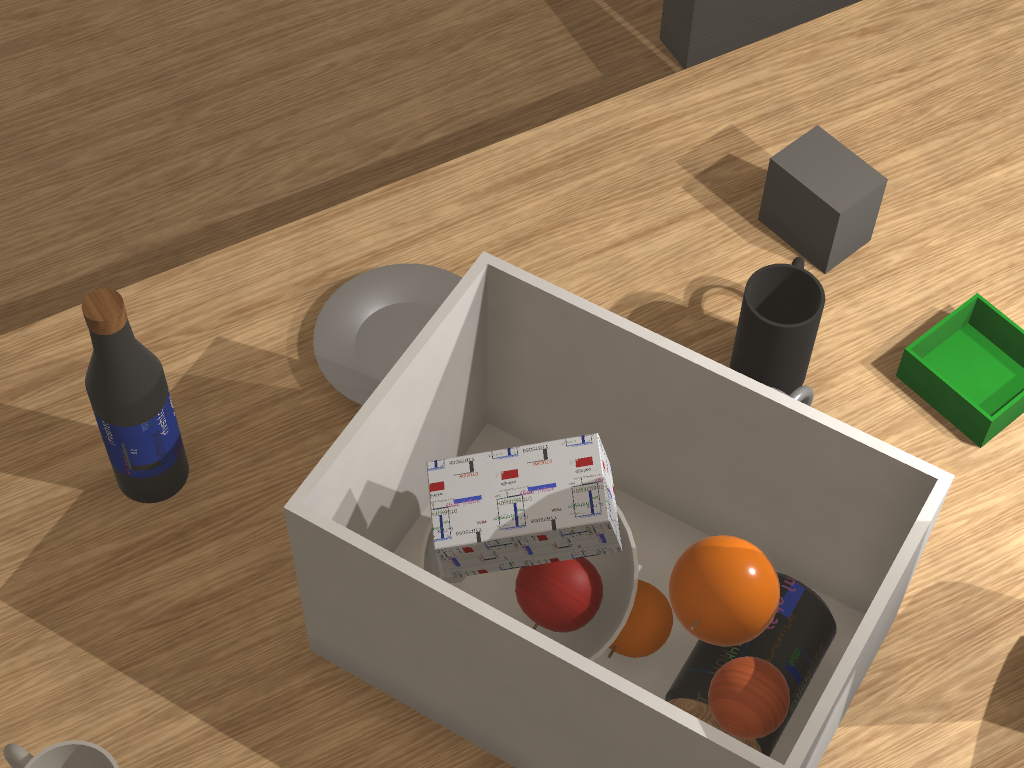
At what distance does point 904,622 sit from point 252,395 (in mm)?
574

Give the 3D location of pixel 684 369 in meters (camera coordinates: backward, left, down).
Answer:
(-1.269, -0.125, -0.011)

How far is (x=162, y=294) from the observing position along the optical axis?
5.123ft

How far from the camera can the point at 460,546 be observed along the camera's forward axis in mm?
1214

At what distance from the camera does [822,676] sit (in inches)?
53.34

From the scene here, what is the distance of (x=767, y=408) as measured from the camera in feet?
4.10

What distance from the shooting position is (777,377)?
4.839 ft

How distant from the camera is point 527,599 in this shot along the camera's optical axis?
1.29m

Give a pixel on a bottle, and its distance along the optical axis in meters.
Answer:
(132, 404), 1.324 meters

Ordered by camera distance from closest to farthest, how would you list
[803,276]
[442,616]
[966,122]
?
[442,616] < [803,276] < [966,122]

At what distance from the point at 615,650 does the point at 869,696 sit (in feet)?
0.66

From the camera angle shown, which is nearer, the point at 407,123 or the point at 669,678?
the point at 669,678

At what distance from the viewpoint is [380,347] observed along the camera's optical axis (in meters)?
1.53

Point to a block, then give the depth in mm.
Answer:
[821,198], 1523 mm

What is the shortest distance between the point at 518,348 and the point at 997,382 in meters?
0.44

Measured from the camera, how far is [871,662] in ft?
4.45

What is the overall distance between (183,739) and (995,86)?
996mm

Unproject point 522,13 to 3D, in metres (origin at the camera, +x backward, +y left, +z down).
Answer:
(-2.786, -0.017, -0.590)

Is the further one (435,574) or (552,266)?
(552,266)
